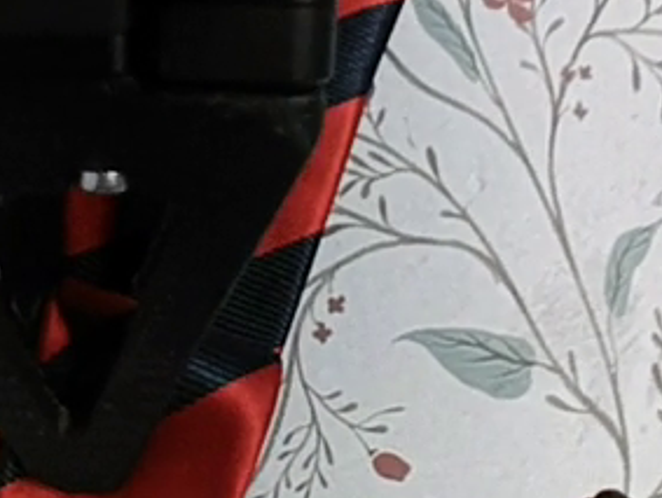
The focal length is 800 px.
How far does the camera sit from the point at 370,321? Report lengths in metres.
Approximately 0.169 metres.
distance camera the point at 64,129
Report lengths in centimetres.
About 8.6 centimetres from the camera.
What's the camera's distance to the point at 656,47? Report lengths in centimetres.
Roughly 19.4 centimetres.
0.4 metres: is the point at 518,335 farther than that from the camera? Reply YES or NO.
NO
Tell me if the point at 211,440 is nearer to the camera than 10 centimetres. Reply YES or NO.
NO
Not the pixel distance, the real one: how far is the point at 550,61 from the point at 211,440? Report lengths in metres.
Estimated: 0.119 metres.
